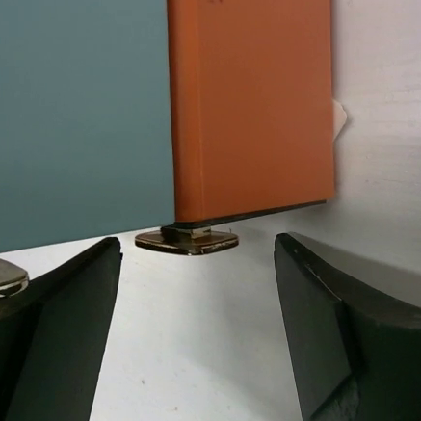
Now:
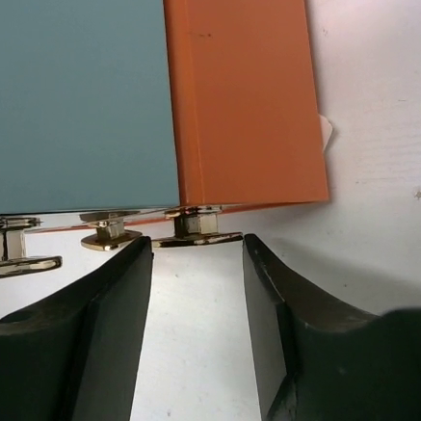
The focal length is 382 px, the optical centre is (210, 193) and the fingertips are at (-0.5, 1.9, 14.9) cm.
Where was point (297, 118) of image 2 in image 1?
[310, 106]
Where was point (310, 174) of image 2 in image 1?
[319, 172]
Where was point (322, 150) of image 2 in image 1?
[332, 141]
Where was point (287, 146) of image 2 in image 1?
[297, 142]
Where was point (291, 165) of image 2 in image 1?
[300, 163]
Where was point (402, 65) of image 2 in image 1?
out of view
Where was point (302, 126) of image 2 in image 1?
[314, 115]
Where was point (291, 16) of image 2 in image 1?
out of view
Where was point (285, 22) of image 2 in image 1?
out of view
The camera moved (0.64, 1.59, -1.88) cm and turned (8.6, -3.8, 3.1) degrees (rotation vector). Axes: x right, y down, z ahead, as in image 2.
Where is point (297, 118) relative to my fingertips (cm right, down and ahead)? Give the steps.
In image 1: (310, 106)
Lens distortion: small
With the camera's turn undone = (310, 106) rotated by (-8.6, 3.8, -3.1) degrees = (332, 158)
Parallax in y = 158 - 118 = 40 px
Pixels from centre = 158 - 193 = -35 px
Depth = (focal length · move down - pixels from centre · move ahead) / parallax = (382 · 1.59 - (-35) · (-1.88)) / 40 = (607.38 - 65.8) / 40 = 541.58 / 40 = 13.5 cm
Right of the camera = (x - centre x) · depth / focal length = (297 - 210) · 13.5 / 382 = 3.1 cm
Down from the camera = (y - centre y) · depth / focal length = (118 - 193) · 13.5 / 382 = -2.7 cm
Offset = (right, down, depth) - fingertips = (3.1, -2.7, 13.5) - (-0.5, 1.9, 14.9) = (3.6, -4.6, -1.4) cm
Is that point where the fingertips would close? no
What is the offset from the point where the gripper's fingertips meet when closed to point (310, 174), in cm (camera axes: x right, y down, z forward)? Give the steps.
In image 1: (319, 172)
Lens distortion: small
With the camera's turn undone = (319, 172) rotated by (-8.6, 3.8, -3.1) degrees = (347, 223)
Parallax in y = 223 - 174 = 49 px
Pixels from centre = 223 - 193 = 30 px
Depth = (focal length · move down - pixels from centre · move ahead) / parallax = (382 · 1.59 - 30 · (-1.88)) / 49 = (607.38 - (-56.4)) / 49 = 663.78 / 49 = 13.5 cm
Right of the camera = (x - centre x) · depth / focal length = (310 - 210) · 13.5 / 382 = 3.5 cm
Down from the camera = (y - centre y) · depth / focal length = (174 - 193) · 13.5 / 382 = -0.7 cm
Offset = (right, down, depth) - fingertips = (3.5, -0.7, 13.5) - (-0.5, 1.9, 14.9) = (4.0, -2.6, -1.4) cm
Is that point where the fingertips would close? no
